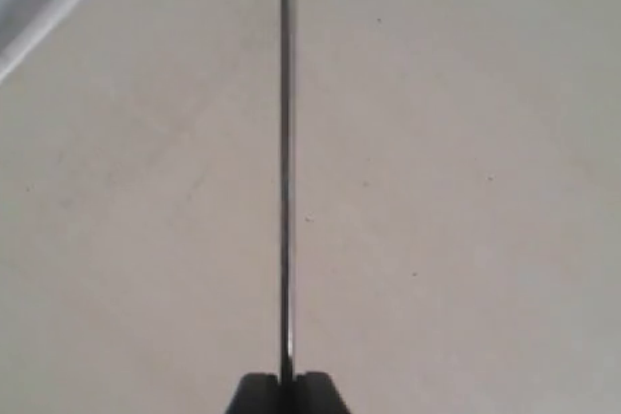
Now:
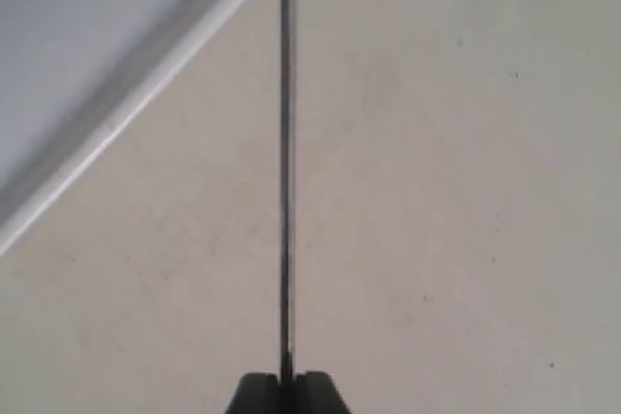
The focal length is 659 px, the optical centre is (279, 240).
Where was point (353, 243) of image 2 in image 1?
[245, 174]
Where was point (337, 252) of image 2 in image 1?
[230, 183]
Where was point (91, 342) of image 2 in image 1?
out of view
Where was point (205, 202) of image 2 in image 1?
[104, 137]
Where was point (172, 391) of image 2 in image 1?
[76, 317]
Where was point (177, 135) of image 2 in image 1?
[74, 71]
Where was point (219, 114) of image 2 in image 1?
[115, 51]
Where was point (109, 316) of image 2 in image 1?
[10, 247]
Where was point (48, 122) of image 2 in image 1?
out of view
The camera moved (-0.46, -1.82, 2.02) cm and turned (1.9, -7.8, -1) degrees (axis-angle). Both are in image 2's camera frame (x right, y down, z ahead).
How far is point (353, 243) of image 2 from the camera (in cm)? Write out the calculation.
In image 1: (245, 174)
Lens distortion: small
Corrected for the turn = (245, 174) rotated by (-1.9, 7.8, 1) degrees = (336, 196)
Shift in y = 196 − 243 = -47 px
Pixels from centre = 196 − 240 = -44 px
Depth = (focal length × move down − pixels from centre × move ahead) ÷ shift = (659 × (-1.82) − (-44) × 2.02) ÷ (-47) = (-1199.38 − (-88.88)) ÷ (-47) = -1110.5 ÷ (-47) = 23.6 cm
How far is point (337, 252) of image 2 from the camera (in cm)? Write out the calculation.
In image 1: (230, 183)
Lens distortion: small
Corrected for the turn = (230, 183) rotated by (-1.9, 7.8, 1) degrees = (321, 205)
Shift in y = 205 − 252 = -47 px
Pixels from centre = 205 − 240 = -35 px
Depth = (focal length × move down − pixels from centre × move ahead) ÷ shift = (659 × (-1.82) − (-35) × 2.02) ÷ (-47) = (-1199.38 − (-70.7)) ÷ (-47) = -1128.68 ÷ (-47) = 24.0 cm
